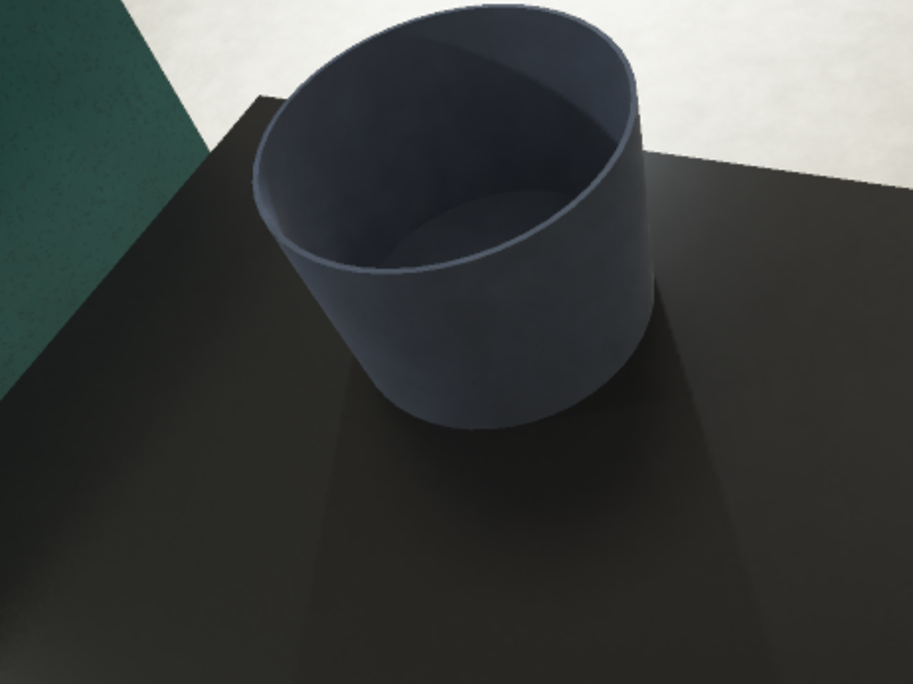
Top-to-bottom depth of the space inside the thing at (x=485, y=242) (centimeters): 17 centimeters
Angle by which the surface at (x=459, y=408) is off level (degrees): 86°
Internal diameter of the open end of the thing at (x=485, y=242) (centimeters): 24 centimeters
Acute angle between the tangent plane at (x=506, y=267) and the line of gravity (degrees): 3°
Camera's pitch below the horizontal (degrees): 49°
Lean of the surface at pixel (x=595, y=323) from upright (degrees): 4°
